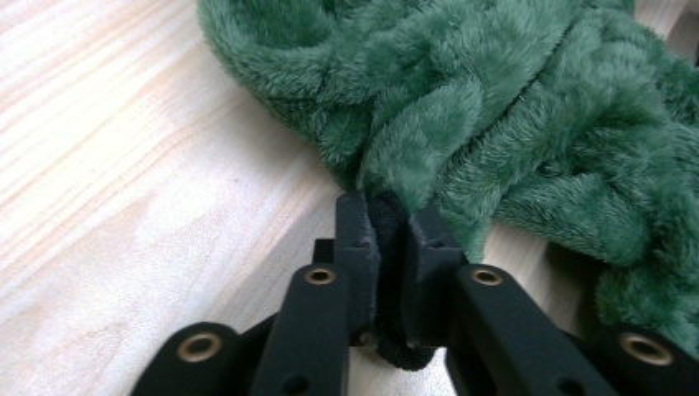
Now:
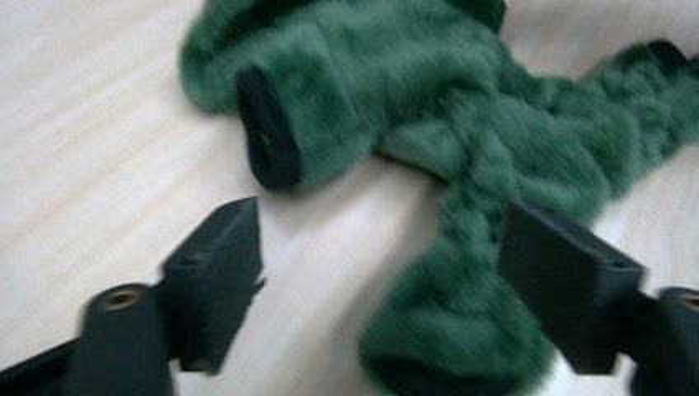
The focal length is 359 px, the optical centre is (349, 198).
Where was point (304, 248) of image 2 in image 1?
[269, 225]
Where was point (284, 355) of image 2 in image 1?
hidden
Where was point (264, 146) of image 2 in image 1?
moved
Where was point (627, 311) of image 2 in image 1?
on the gripper
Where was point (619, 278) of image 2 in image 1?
on the gripper
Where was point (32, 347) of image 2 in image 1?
out of view
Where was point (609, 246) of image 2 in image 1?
on the gripper
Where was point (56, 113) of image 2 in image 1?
out of view
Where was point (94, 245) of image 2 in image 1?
out of view
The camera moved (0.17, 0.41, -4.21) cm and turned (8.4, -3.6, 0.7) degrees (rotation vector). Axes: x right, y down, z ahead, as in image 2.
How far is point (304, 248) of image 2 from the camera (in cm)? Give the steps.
Same point in image 1: (269, 225)
Lens distortion: small
Without the rotation = (269, 225) rotated by (-8.4, 3.6, -0.7) degrees = (292, 279)
Parallax in y = 279 − 248 = 31 px
Pixels from centre = 279 − 198 = 81 px
Depth = (focal length × move down − pixels from centre × move ahead) ÷ parallax = (359 × 0.41 − 81 × (-4.21)) ÷ 31 = (147.19 − (-341.01)) ÷ 31 = 488.2 ÷ 31 = 15.7 cm
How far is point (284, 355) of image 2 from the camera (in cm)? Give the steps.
Same point in image 1: hidden, so can't triangulate
Depth ≈ 13.6 cm
